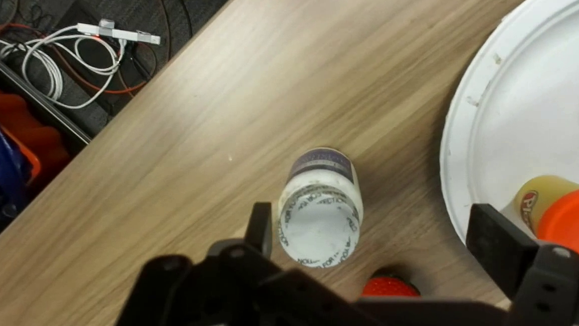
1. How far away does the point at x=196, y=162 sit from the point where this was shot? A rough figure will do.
26 cm
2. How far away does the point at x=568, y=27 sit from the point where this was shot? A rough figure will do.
21 cm
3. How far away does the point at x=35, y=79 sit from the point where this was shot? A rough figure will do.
138 cm
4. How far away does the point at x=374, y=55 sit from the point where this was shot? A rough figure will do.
23 cm
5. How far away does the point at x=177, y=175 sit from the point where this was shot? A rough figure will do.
27 cm
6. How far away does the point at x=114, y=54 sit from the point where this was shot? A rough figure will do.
131 cm
